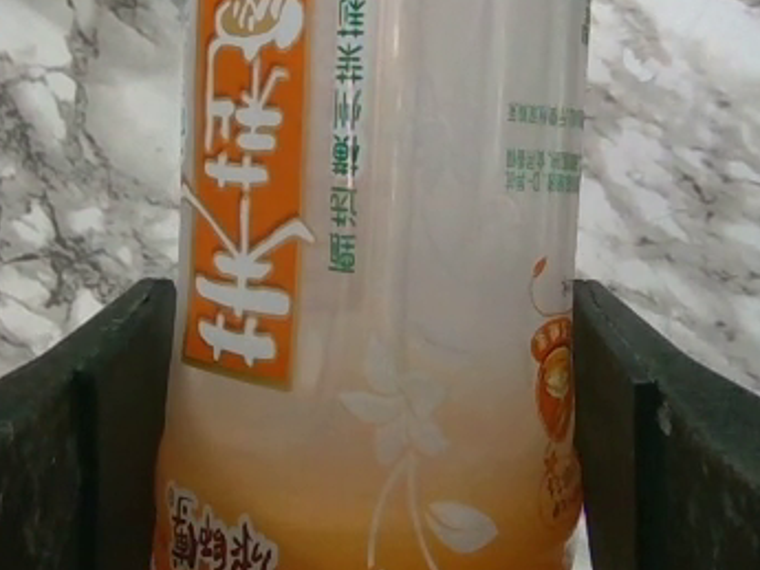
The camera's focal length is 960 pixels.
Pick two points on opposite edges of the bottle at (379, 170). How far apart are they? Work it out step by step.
True size ~ 5.1 cm
Edge pixels: (184, 162), (578, 180)
Size in the image = sqrt((578 - 184)**2 + (180 - 162)**2) = 394 px
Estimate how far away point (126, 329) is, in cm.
12.1
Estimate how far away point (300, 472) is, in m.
0.114
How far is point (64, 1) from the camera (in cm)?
42.1
